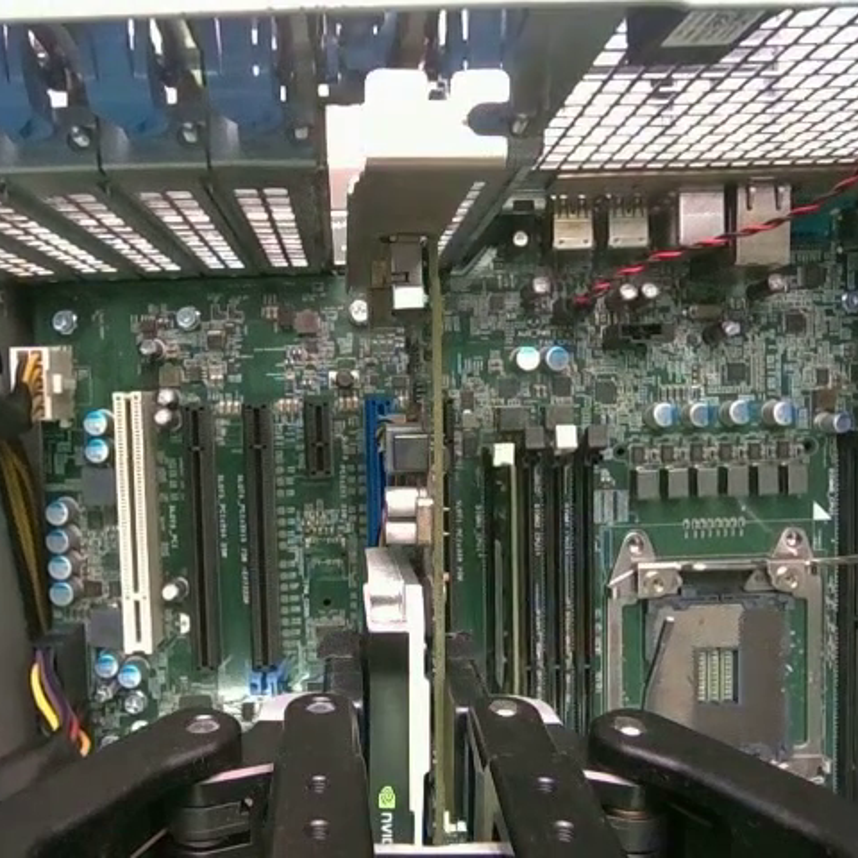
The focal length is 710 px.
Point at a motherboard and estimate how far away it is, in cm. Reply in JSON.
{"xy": [647, 451], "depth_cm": 24.2}
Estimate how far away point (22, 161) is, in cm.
12.9
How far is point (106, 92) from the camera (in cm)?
11.7
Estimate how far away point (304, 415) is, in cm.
23.4
